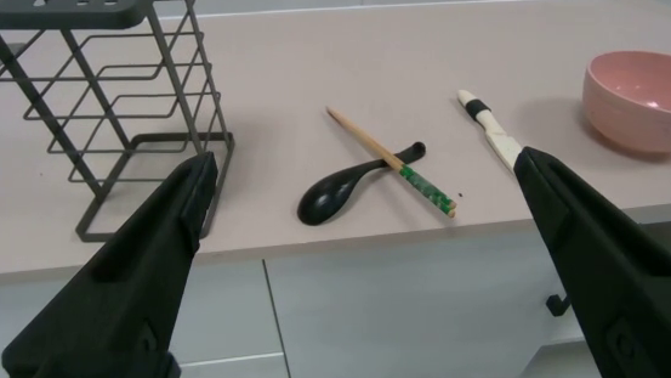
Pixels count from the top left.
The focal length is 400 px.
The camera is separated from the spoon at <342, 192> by 36 cm.
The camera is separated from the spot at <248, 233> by 36 cm.
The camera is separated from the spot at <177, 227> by 10 cm.
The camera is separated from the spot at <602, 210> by 9 cm.
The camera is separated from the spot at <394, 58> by 62 cm.
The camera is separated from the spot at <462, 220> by 36 cm.
